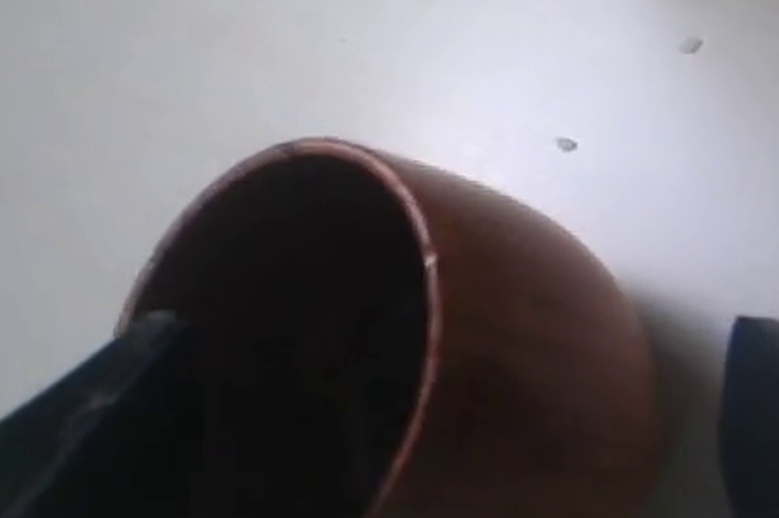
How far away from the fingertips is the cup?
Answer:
0.4 inches
